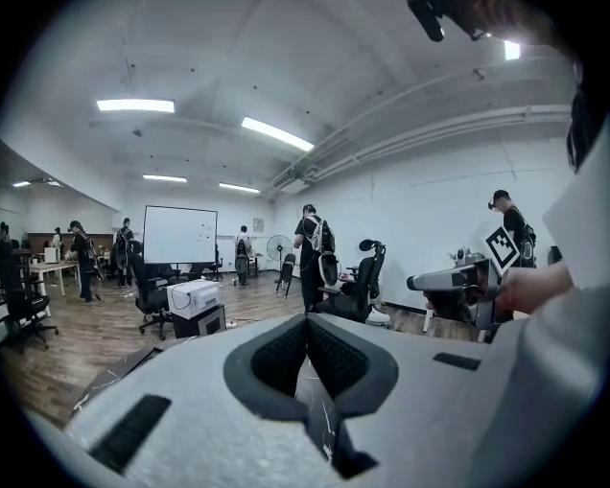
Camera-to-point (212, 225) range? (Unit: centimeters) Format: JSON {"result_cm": 226}
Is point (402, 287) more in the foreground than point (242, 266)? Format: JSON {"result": true}
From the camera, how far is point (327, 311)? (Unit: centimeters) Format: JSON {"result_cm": 151}
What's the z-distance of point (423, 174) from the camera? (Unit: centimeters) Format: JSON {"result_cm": 195}
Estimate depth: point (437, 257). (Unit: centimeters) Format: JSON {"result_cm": 182}
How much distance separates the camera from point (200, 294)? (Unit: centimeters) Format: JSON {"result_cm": 109}
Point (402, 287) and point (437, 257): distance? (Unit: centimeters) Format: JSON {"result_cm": 80}
